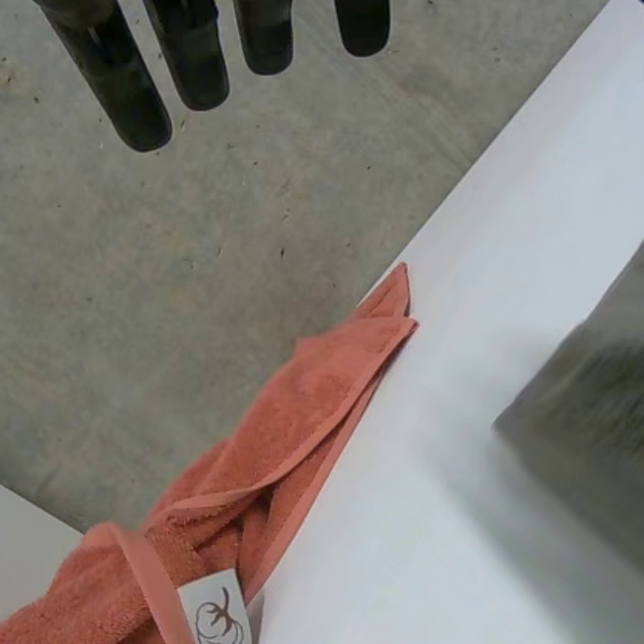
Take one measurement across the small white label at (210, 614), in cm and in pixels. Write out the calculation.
Real size ≈ 3.1 cm
Opposite edges: (188, 621), (243, 605)
Apparent size = √((243 - 188)² + (621 - 605)²) = 57 px
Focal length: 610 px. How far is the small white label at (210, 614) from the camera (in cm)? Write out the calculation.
Depth = focal length · real size / apparent size = 610 · 3.1 / 57 = 33.2 cm
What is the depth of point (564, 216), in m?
0.396
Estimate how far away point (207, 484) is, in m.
0.407
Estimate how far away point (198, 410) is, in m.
0.652
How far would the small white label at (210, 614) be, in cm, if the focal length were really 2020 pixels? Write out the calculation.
Depth = focal length · real size / apparent size = 2020 · 3.1 / 57 = 109.9 cm
